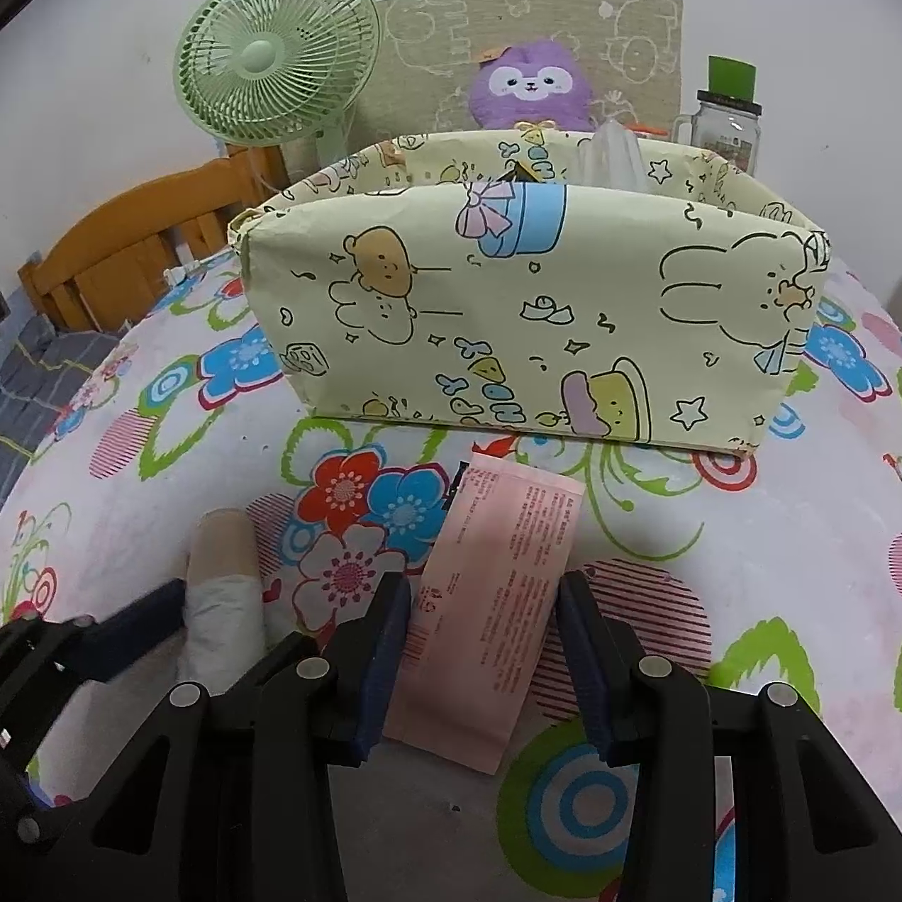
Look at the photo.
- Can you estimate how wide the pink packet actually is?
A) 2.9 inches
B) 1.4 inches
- B
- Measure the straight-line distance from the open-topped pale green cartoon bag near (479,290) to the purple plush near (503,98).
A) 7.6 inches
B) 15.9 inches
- B
